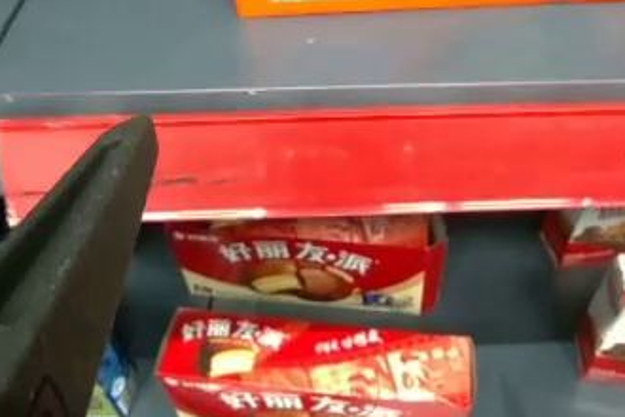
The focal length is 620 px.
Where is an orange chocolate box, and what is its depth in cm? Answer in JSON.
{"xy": [292, 381], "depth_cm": 47.7}
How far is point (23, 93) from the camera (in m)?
0.228
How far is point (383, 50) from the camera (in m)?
0.246
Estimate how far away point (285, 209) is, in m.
0.230
